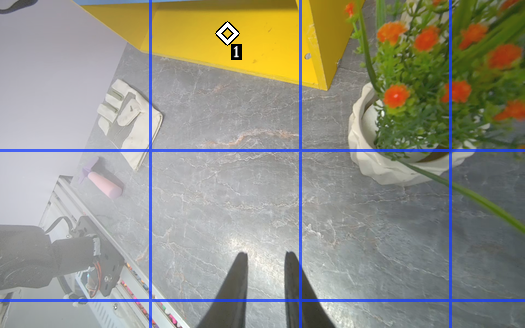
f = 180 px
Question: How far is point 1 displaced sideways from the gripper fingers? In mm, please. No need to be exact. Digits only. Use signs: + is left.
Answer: 71

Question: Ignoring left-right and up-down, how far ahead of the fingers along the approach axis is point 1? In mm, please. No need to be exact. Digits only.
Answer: 339

